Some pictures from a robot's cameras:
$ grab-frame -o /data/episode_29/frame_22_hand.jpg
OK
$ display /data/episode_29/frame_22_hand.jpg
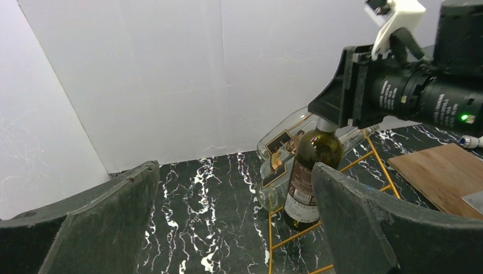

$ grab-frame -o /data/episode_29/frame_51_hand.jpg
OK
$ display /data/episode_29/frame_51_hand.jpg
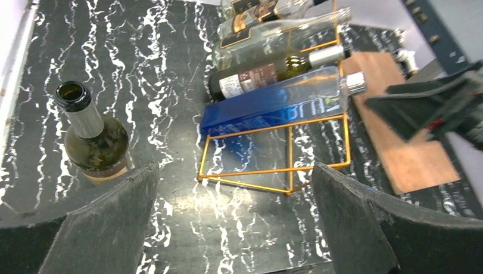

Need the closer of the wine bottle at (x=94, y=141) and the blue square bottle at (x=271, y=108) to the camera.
Should be the wine bottle.
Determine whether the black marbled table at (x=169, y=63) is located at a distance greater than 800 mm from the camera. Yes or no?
No
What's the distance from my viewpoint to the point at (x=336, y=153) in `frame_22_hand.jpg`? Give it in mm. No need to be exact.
Looks like 390 mm.
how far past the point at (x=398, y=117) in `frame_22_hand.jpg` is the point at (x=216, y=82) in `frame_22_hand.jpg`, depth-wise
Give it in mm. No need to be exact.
Just about 413 mm.
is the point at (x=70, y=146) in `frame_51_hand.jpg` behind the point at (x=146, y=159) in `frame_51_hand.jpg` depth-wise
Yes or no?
No
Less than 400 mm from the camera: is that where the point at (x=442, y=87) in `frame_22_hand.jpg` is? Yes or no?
Yes
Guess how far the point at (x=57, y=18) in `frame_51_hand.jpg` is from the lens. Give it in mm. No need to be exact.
I'd say 583 mm.
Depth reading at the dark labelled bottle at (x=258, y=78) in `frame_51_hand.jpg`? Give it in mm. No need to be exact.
502 mm from the camera.
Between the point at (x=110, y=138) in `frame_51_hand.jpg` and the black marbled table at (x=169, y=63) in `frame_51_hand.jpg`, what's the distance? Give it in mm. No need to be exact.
I'd say 359 mm.
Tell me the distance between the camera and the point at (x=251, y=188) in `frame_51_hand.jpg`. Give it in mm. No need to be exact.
I'd estimate 542 mm.
